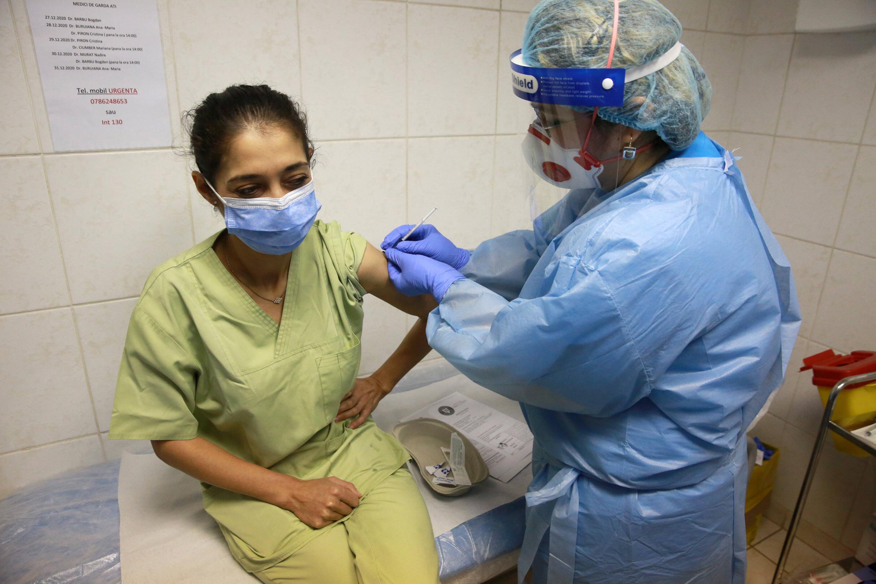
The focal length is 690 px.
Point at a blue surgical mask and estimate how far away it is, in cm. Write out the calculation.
Position in the image: (272, 219)
Edges: (225, 224), (318, 212)
Span in the image = √((318 - 225)² + (224 - 212)²) = 94 px
Real span ≈ 12.0 cm
Depth = focal length · real span / span in the image = 690 · 12.0 / 94 = 88.1 cm
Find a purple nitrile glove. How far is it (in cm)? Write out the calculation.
Position in the image: (427, 245)
Edges: (389, 234), (468, 257)
Span in the image = √((468 - 389)² + (257 - 234)²) = 82 px
Real span ≈ 12.7 cm
Depth = focal length · real span / span in the image = 690 · 12.7 / 82 = 106.9 cm
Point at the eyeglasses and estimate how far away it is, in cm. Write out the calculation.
Position in the image: (558, 124)
Edges: (535, 119), (592, 116)
Span in the image = √((592 - 535)² + (119 - 116)²) = 57 px
Real span ≈ 7.1 cm
Depth = focal length · real span / span in the image = 690 · 7.1 / 57 = 85.9 cm
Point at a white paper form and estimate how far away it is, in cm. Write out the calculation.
Position in the image: (484, 432)
Edges: (432, 403), (530, 461)
Span in the image = √((530 - 432)² + (461 - 403)²) = 114 px
Real span ≈ 21.2 cm
Depth = focal length · real span / span in the image = 690 · 21.2 / 114 = 128.3 cm
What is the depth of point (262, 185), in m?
0.89
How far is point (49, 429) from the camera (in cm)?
117.6
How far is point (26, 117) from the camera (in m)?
1.01
